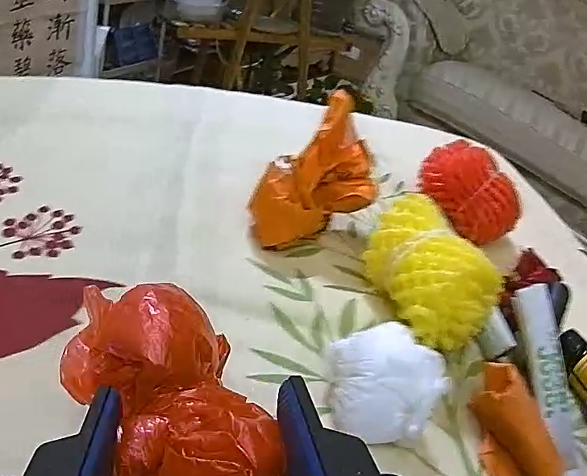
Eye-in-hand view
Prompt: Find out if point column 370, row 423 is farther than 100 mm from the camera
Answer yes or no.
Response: Yes

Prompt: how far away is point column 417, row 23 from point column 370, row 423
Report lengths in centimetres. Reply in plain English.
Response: As the crow flies, point column 370, row 423 to point column 417, row 23 is 171.7 cm.

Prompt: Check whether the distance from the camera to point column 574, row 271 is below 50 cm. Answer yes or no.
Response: Yes

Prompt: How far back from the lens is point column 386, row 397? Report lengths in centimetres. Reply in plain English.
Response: Point column 386, row 397 sits 16.2 cm from the camera.

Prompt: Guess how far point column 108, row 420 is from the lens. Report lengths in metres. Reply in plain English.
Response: Point column 108, row 420 appears at a camera distance of 0.094 m.

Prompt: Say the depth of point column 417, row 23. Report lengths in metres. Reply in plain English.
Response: The estimated depth of point column 417, row 23 from the camera is 1.608 m.

